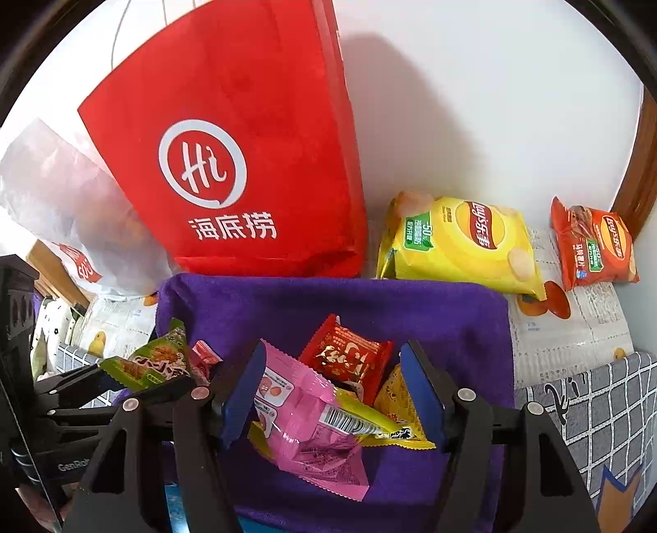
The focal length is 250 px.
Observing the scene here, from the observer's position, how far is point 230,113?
12.6 cm

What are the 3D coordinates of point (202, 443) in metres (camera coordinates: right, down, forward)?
(-0.036, 0.045, 0.052)

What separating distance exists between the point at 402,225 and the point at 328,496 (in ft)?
0.818

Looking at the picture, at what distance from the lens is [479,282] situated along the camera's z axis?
21.2 centimetres

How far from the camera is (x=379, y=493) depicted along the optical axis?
0.449 feet

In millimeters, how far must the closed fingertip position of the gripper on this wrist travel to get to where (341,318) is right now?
102

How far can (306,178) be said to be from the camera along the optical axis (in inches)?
6.44

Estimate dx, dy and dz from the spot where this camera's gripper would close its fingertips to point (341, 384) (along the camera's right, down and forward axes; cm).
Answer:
(0.4, 4.2, 4.7)

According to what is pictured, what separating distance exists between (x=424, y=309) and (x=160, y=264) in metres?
0.322

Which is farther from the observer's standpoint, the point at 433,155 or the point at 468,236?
the point at 433,155

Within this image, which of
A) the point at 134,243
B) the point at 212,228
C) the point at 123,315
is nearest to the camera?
the point at 212,228

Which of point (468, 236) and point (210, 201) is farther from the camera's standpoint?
point (468, 236)

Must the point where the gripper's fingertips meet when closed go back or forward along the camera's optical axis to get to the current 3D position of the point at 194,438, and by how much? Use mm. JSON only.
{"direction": "back", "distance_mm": 77}

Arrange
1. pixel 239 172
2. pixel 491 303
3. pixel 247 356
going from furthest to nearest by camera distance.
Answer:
pixel 491 303 → pixel 239 172 → pixel 247 356

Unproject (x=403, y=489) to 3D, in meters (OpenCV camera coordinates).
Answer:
(0.053, 0.158, 0.135)

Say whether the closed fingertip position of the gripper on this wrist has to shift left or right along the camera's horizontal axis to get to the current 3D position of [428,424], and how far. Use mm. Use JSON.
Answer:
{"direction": "right", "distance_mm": 33}

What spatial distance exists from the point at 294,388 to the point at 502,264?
21.9 cm

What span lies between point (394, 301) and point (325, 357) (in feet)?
0.252

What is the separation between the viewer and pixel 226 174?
0.549ft

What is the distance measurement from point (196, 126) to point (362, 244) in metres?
0.181

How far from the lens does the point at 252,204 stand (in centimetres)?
18.9

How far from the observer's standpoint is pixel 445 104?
19.7 centimetres

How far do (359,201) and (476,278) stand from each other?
13.4 centimetres

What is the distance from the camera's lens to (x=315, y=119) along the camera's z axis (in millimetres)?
127

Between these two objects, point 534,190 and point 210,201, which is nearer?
point 210,201

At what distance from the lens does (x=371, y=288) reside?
219mm

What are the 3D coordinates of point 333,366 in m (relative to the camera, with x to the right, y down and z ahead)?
(0.000, 0.067, 0.185)
